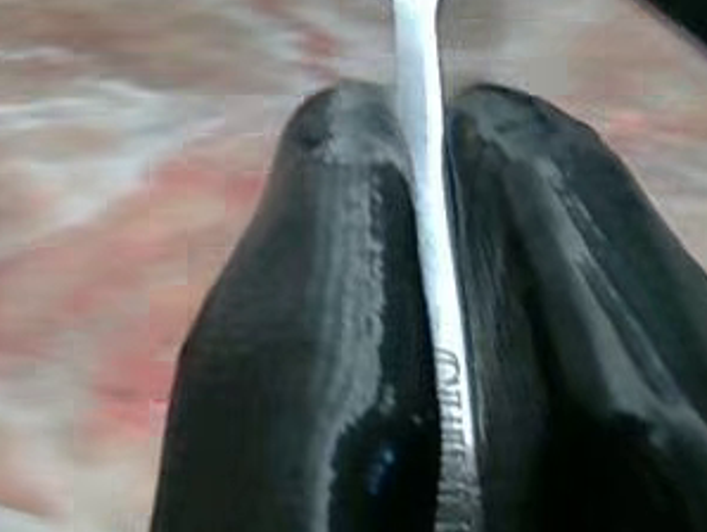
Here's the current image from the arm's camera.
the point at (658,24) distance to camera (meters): 0.54
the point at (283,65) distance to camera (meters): 0.44
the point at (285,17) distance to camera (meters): 0.51
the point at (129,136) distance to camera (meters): 0.36
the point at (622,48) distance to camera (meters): 0.50
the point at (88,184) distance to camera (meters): 0.33
